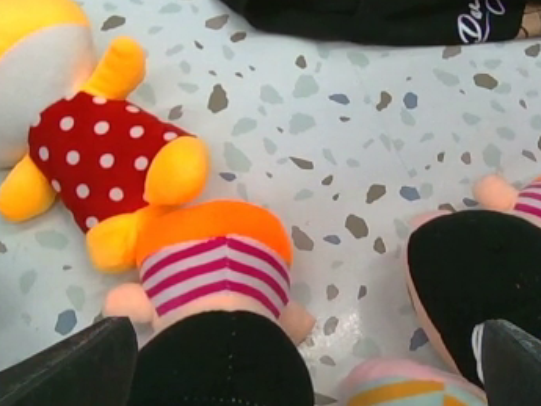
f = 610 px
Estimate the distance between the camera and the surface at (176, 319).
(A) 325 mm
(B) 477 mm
A
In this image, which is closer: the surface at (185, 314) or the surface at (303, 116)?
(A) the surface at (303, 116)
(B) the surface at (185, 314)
B
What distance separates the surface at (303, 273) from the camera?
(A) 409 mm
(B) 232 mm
A
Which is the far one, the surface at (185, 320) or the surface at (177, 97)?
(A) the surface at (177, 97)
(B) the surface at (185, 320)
A
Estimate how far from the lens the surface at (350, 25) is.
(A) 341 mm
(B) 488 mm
B
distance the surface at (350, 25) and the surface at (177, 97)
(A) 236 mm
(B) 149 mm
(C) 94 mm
B
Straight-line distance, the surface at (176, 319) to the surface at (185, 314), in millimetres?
6 mm
